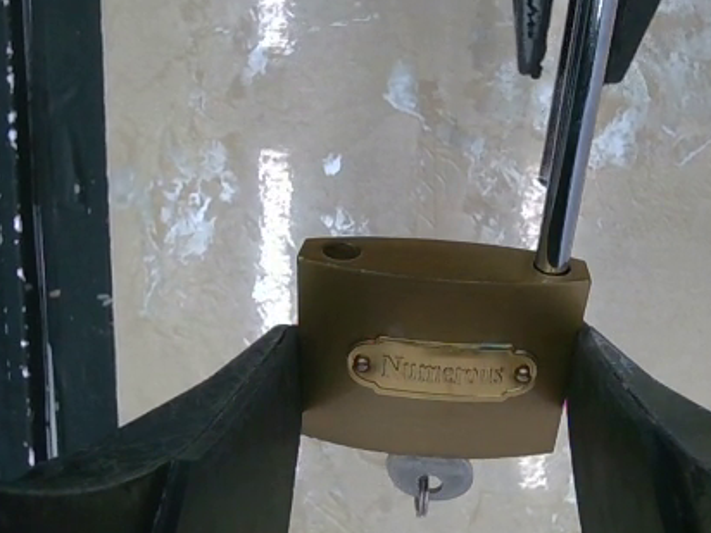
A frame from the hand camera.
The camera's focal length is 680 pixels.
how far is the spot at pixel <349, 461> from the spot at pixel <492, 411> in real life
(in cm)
Just about 20.8 cm.
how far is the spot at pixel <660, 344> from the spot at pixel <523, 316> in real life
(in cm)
Just about 21.4 cm.
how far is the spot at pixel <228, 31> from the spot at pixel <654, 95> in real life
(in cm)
Just about 20.0 cm.
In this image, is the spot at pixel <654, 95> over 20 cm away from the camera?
yes
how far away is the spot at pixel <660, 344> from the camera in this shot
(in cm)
It's roughly 30.9 cm from the lens.
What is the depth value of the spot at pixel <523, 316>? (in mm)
The camera is 130 mm from the spot at pixel <523, 316>.
